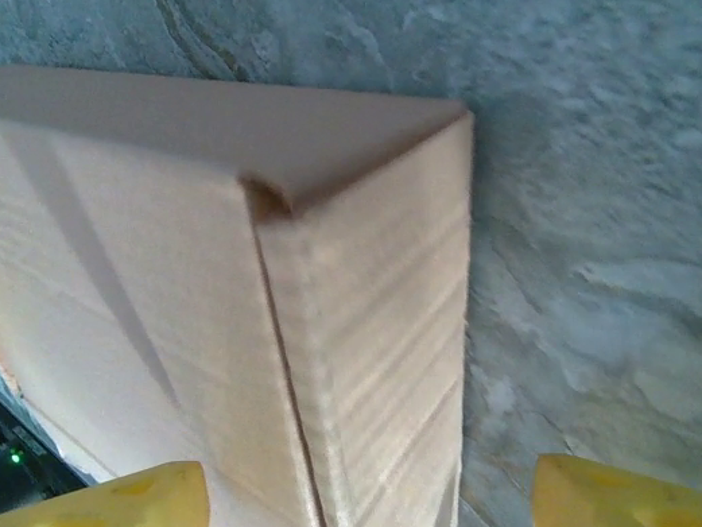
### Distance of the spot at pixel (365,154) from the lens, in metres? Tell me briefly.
The depth of the spot at pixel (365,154) is 0.062 metres.

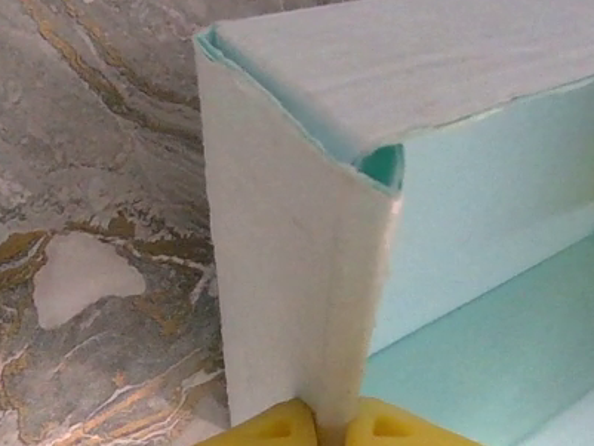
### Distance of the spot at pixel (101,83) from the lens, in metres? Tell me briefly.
The depth of the spot at pixel (101,83) is 0.113 metres.

